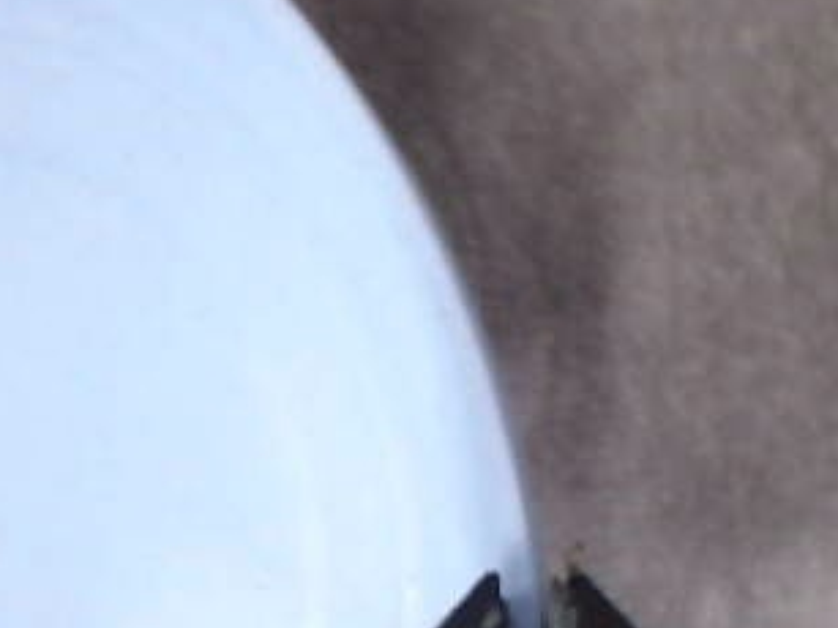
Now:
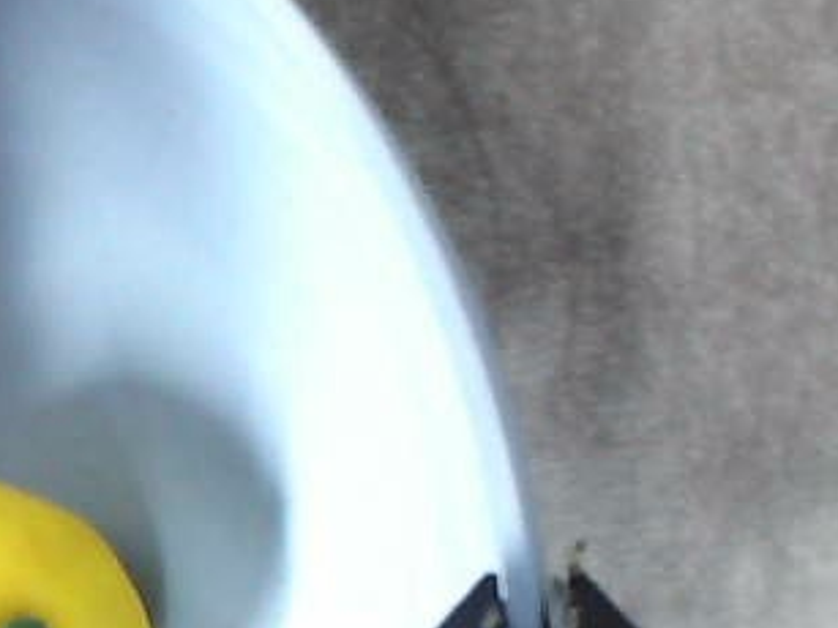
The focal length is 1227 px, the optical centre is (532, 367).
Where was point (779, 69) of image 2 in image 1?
[752, 147]
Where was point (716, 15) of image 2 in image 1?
[696, 97]
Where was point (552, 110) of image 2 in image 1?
[543, 178]
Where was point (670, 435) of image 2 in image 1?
[643, 479]
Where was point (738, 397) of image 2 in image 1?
[708, 444]
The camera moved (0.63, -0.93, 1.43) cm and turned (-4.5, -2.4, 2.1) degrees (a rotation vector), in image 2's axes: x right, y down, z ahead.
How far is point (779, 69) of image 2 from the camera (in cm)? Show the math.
In image 1: (752, 147)
Lens distortion: small
With the camera's turn undone = (752, 147) rotated by (4.5, 2.4, -2.1) degrees = (800, 34)
Shift in y = 34 - 69 = -35 px
Pixels from centre = 34 - 367 = -333 px
Depth = (focal length * move down - pixels from centre * move ahead) / shift = (1227 * (-0.93) - (-333) * 1.43) / (-35) = (-1141.11 - (-476.19)) / (-35) = -664.92 / (-35) = 19.0 cm
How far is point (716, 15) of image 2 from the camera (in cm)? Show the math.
In image 1: (696, 97)
Lens distortion: small
With the camera's turn undone = (696, 97) rotated by (4.5, 2.4, -2.1) degrees = (741, -15)
Shift in y = -15 - 15 = -30 px
Pixels from centre = -15 - 367 = -382 px
Depth = (focal length * move down - pixels from centre * move ahead) / shift = (1227 * (-0.93) - (-382) * 1.43) / (-30) = (-1141.11 - (-546.26)) / (-30) = -594.85 / (-30) = 19.8 cm
